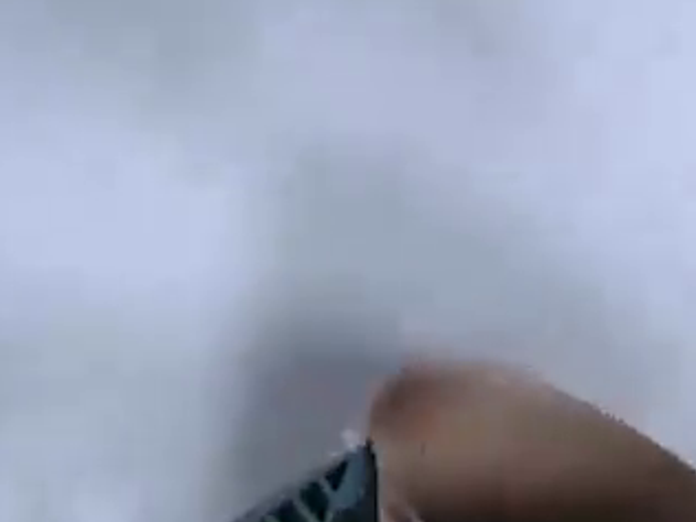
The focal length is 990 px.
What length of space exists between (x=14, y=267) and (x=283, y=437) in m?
0.053

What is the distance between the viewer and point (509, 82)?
0.165 metres

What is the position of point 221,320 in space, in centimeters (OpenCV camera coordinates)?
(-2.2, 1.0, 17.3)

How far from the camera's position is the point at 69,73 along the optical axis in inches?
6.49

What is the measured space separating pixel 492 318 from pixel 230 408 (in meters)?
0.049

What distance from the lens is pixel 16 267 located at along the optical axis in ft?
0.562

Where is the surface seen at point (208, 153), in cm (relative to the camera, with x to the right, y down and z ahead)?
(-2.3, -1.8, 16.7)

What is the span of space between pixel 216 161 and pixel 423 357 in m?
0.049

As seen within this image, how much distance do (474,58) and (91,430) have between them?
0.092 metres

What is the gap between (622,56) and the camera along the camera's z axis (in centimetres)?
16.4

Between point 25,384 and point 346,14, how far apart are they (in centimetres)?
8.3

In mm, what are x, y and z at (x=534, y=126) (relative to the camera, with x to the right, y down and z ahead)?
(31, -23, 166)

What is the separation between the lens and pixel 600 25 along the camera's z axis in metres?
0.163

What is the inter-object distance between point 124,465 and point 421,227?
6.7 centimetres

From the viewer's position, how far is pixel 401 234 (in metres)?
0.170

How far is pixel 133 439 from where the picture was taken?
17.7 cm

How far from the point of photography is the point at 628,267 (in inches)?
6.74

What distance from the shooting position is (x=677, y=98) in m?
0.166
